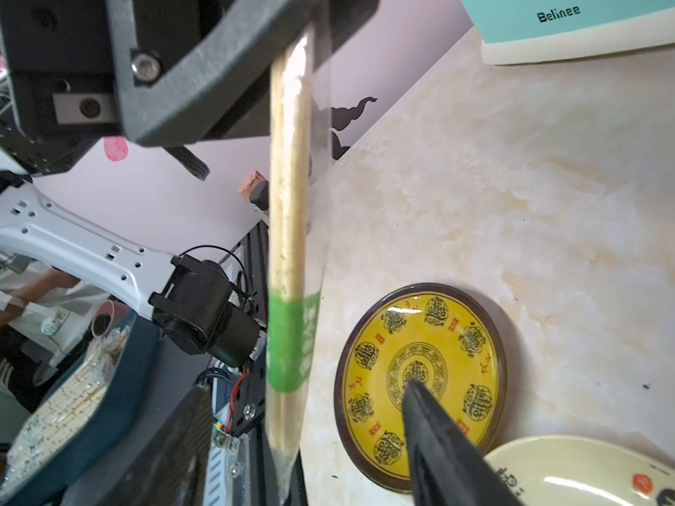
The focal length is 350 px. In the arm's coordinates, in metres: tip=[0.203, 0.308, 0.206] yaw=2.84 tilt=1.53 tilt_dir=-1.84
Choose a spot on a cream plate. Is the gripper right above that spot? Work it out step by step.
Cream plate: pixel (583, 482)
Going straight down, the gripper lands at: (307, 404)
Offset right in the picture ≈ 0.035 m
Offset up in the picture ≈ 0.036 m (measured parallel to the ground, though from here the point appears below the landing spot)
Picture right, in the arm's axes = (cos(yaw), sin(yaw)) = (cos(2.84), sin(2.84)) = (-0.955, 0.297)
Picture up, in the arm's axes = (-sin(yaw), cos(yaw)) = (-0.297, -0.955)
Move = offset right × picture right + offset up × picture up = 0.035 × (-0.955, 0.297) + 0.036 × (-0.297, -0.955) = (-0.044, -0.024) m
New position = tip + move = (0.203, 0.308) + (-0.044, -0.024) = (0.159, 0.284) m
Distance to move = √((-0.044)² + (-0.024)²) = 0.050 m
Lined up (within 0.02 m)? 0.050 ≥ 0.02, so no
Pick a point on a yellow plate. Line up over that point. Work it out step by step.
Yellow plate: pixel (427, 335)
Going straight down, the gripper lands at: (307, 404)
Offset right in the picture ≈ -0.017 m (measured parallel to the ground, though from here the point appears right of the landing spot)
Offset up in the picture ≈ 0.157 m
Picture right, in the arm's axes = (cos(yaw), sin(yaw)) = (cos(2.84), sin(2.84)) = (-0.955, 0.297)
Picture up, in the arm's axes = (-sin(yaw), cos(yaw)) = (-0.297, -0.955)
Move = offset right × picture right + offset up × picture up = -0.017 × (-0.955, 0.297) + 0.157 × (-0.297, -0.955) = (-0.030, -0.155) m
New position = tip + move = (0.203, 0.308) + (-0.030, -0.155) = (0.173, 0.153) m
Distance to move = √((-0.030)² + (-0.155)²) = 0.158 m
Lined up already (within 0.02 m)? 0.158 ≥ 0.02, so no
